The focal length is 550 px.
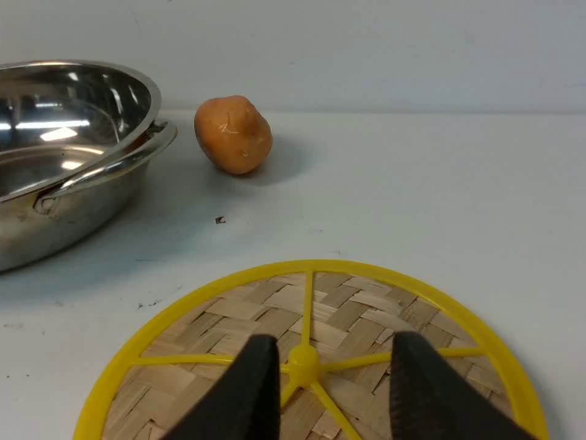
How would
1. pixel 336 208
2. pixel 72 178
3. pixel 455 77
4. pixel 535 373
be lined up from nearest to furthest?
pixel 535 373
pixel 72 178
pixel 336 208
pixel 455 77

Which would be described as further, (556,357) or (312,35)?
(312,35)

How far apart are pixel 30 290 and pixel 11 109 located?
23.1 centimetres

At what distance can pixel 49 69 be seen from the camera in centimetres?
52.0

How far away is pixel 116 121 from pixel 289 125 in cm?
16.5

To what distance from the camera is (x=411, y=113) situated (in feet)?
1.856

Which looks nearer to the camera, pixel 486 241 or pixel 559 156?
pixel 486 241

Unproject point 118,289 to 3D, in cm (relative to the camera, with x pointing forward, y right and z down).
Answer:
(37.2, -11.6, 4.6)

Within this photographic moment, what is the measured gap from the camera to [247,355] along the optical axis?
4.09 inches

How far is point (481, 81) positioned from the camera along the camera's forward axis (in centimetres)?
53.9

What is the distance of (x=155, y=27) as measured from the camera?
0.575 m

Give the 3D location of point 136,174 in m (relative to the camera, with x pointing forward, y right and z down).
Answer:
(0.417, -0.116, -0.034)

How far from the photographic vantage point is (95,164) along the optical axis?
1.178 feet

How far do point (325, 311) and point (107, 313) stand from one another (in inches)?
5.46

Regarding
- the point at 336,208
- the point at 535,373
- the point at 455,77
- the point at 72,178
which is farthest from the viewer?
the point at 455,77

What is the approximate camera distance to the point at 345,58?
554mm

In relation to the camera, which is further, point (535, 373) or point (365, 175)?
point (365, 175)

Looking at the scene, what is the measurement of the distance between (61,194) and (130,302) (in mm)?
79

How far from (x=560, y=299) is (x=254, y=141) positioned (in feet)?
0.837

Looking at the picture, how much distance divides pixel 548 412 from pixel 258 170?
0.307 meters

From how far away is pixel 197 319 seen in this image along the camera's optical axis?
33.2 cm

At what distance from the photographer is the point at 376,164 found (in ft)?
1.583

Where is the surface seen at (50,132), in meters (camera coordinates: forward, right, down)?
(0.537, -0.229, -0.083)
